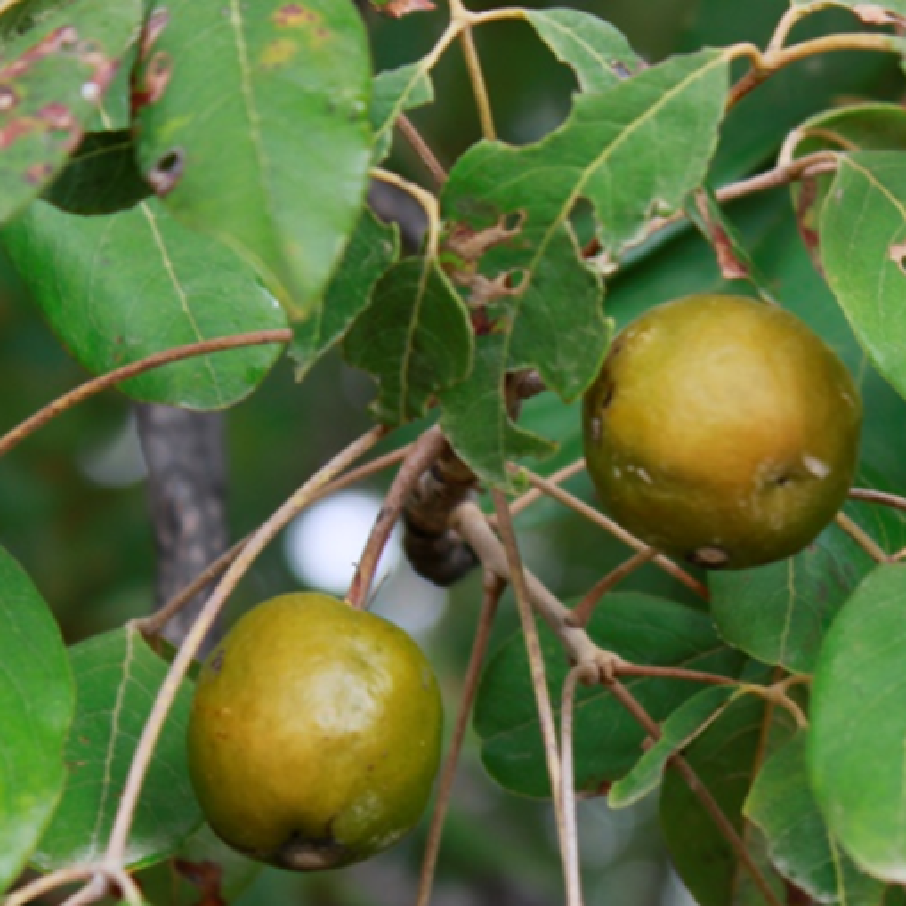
depth of the thin twig @ 202,630 = 357 mm
depth at the shaded leaf @ 8,718 = 338 mm
the ripening fruit @ 723,429 distance from viewpoint = 344 mm
the green leaf @ 540,242 camera distance = 345 mm
lens-to-spot at 647,463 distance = 348 mm
the spot at 782,801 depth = 370 mm
